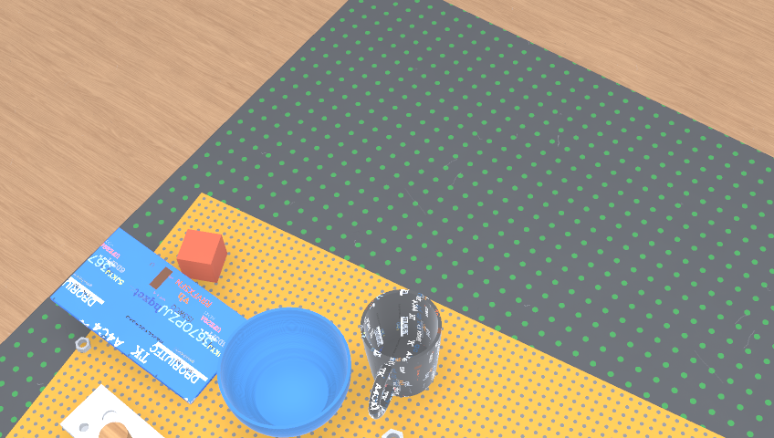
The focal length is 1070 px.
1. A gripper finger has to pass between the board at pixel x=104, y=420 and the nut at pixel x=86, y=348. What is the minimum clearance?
44 millimetres
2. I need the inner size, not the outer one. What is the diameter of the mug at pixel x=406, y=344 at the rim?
66 millimetres
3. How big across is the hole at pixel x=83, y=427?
9 millimetres
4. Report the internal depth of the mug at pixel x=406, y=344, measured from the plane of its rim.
80 millimetres
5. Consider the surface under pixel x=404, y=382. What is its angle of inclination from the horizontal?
86 degrees
